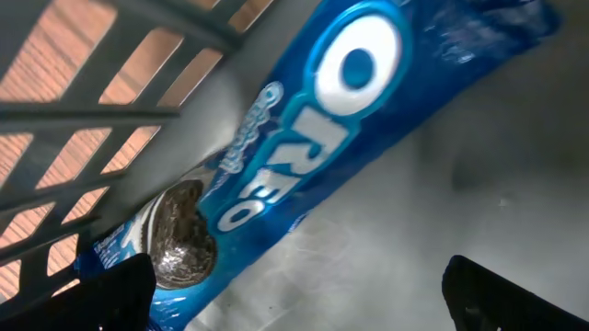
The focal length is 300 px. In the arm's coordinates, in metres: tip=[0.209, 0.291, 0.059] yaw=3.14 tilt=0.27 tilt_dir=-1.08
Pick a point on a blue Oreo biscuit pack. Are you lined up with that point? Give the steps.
Blue Oreo biscuit pack: at (304, 138)
Going straight down, the gripper lands at: (305, 221)
Error right in the image ≈ 0.002 m
Error up in the image ≈ 0.042 m
Image right, in the arm's axes = (cos(yaw), sin(yaw)) = (cos(3.14), sin(3.14)) = (-1.000, 0.002)
Image up, in the arm's axes = (-sin(yaw), cos(yaw)) = (-0.002, -1.000)
Move = error right × image right + error up × image up = 0.002 × (-1.000, 0.002) + 0.042 × (-0.002, -1.000) = (-0.002, -0.042) m
New position = tip + move = (0.209, 0.291) + (-0.002, -0.042) = (0.207, 0.249) m
Distance to move = √((-0.002)² + (-0.042)²) = 0.042 m
Lined up (within 0.02 m)? 0.042 ≥ 0.02, so no
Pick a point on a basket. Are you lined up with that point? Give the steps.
Basket: at (442, 211)
Going straight down, the gripper lands at: (305, 221)
Error right in the image ≈ 0.058 m
Error up in the image ≈ 0.008 m
Image right, in the arm's axes = (cos(yaw), sin(yaw)) = (cos(3.14), sin(3.14)) = (-1.000, 0.002)
Image up, in the arm's axes = (-sin(yaw), cos(yaw)) = (-0.002, -1.000)
Move = error right × image right + error up × image up = 0.058 × (-1.000, 0.002) + 0.008 × (-0.002, -1.000) = (-0.058, -0.008) m
New position = tip + move = (0.209, 0.291) + (-0.058, -0.008) = (0.151, 0.283) m
Distance to move = √((-0.058)² + (-0.008)²) = 0.059 m
Lined up (within 0.02 m)? 0.059 ≥ 0.02, so no
